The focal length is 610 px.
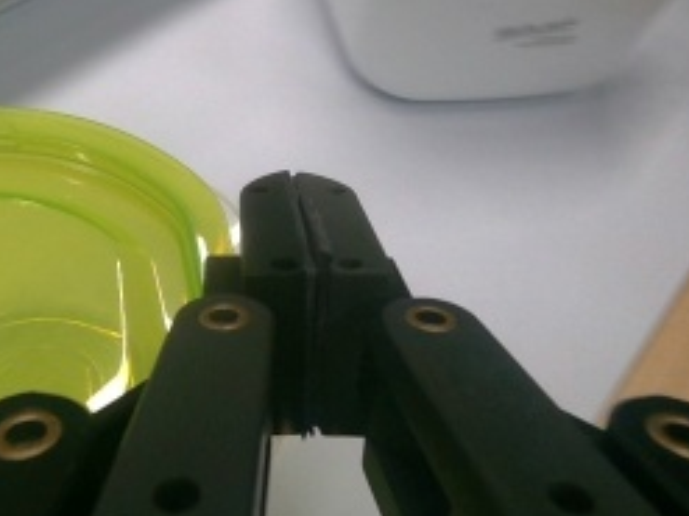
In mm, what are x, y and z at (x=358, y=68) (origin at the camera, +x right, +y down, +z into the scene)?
(4, -69, 222)

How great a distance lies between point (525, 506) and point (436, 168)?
170 mm

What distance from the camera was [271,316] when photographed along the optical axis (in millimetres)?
79

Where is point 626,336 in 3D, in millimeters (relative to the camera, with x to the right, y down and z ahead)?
(83, 23, 196)

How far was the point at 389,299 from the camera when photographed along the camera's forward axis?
88mm

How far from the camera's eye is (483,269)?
0.197 metres

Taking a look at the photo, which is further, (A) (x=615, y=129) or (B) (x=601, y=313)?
(A) (x=615, y=129)

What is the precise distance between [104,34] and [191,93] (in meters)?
0.044

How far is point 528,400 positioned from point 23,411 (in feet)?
0.174

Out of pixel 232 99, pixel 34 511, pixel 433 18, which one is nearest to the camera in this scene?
pixel 34 511

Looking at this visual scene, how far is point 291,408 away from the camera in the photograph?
0.287ft

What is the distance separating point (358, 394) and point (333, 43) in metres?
0.181

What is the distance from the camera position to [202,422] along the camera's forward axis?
60mm

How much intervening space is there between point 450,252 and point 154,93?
115 mm

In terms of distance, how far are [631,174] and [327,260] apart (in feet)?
0.584

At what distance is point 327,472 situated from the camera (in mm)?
155

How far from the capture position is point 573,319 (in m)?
0.195

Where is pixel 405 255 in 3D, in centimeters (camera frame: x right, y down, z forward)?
(1.8, -0.1, 19.4)

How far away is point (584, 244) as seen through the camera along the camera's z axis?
211 mm

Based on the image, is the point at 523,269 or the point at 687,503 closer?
the point at 687,503

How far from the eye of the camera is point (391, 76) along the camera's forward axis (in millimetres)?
215

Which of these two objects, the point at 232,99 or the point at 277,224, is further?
the point at 232,99

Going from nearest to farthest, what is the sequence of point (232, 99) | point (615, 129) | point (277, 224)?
point (277, 224)
point (232, 99)
point (615, 129)
